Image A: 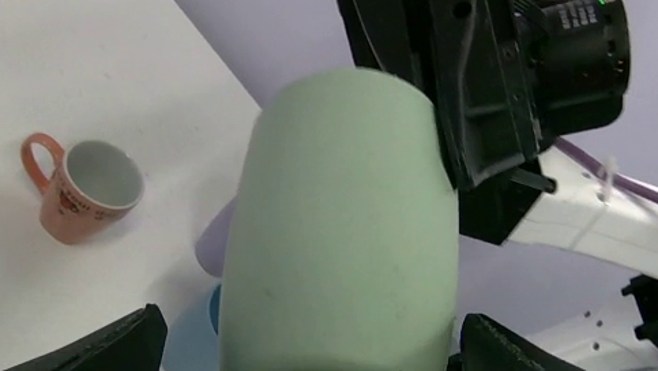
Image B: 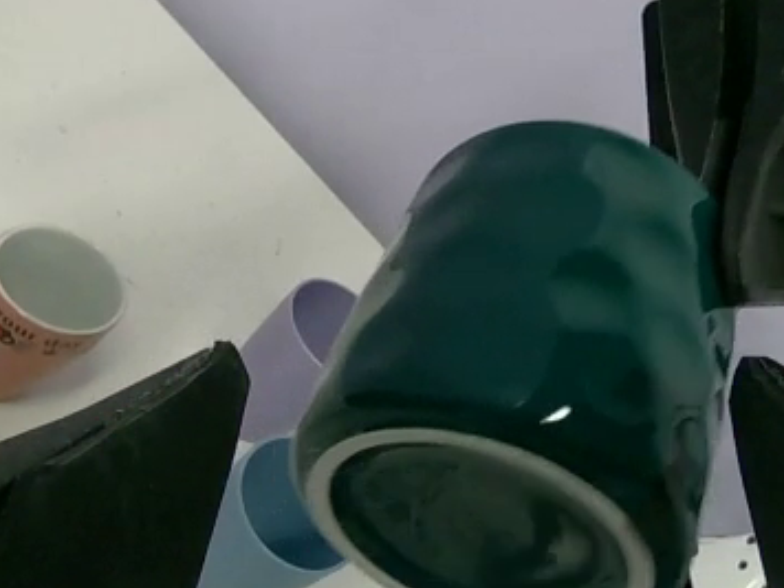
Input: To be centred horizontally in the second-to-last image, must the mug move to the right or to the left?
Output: Right
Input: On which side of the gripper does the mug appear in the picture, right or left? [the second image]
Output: Left
